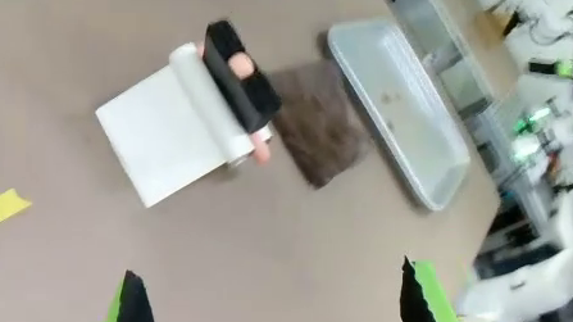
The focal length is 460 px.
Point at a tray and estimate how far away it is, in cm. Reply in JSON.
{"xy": [372, 51], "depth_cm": 88.7}
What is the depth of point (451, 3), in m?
2.219
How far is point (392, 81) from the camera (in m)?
0.890
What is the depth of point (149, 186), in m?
0.403
